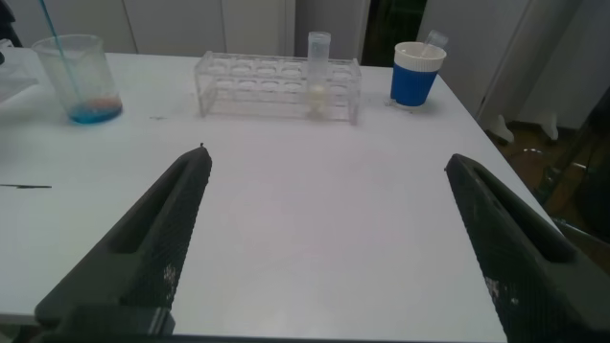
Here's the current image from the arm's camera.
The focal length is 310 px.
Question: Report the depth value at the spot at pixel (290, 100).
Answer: 468 millimetres

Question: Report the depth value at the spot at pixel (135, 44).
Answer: 1340 millimetres

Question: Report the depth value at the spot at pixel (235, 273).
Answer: 272 millimetres

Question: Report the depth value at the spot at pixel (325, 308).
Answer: 251 millimetres

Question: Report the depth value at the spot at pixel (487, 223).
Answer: 94 millimetres

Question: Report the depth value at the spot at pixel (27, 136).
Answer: 412 millimetres

